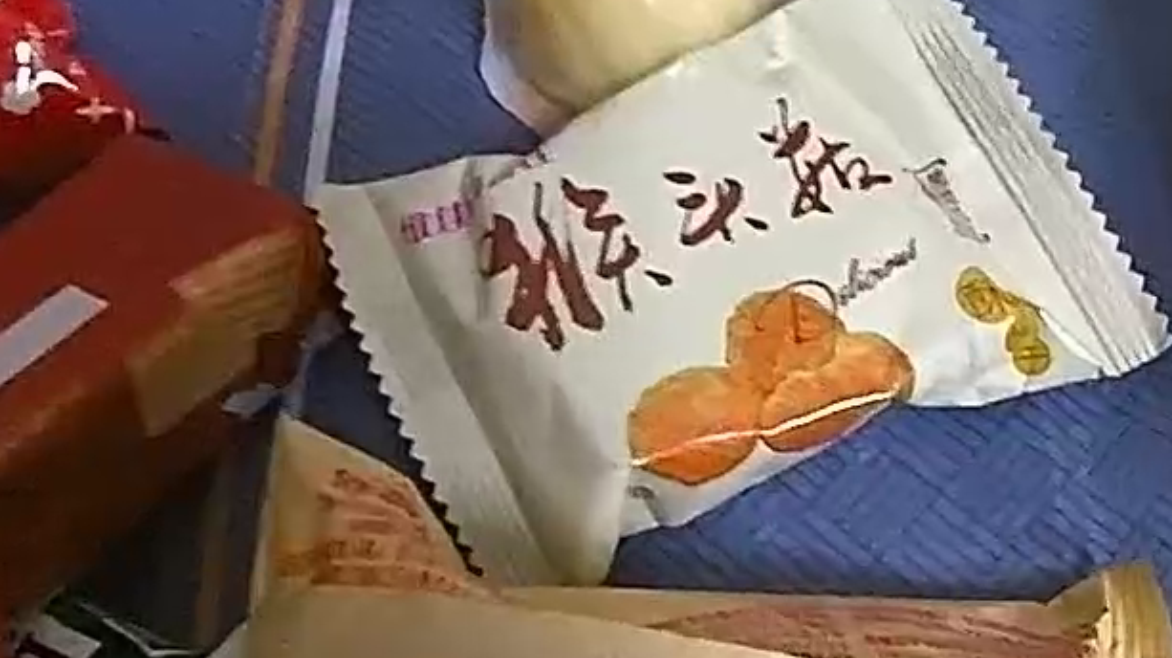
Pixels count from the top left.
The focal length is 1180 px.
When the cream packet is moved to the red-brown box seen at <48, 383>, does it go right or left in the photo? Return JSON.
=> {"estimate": "left"}
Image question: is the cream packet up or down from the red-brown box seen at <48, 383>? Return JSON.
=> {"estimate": "up"}
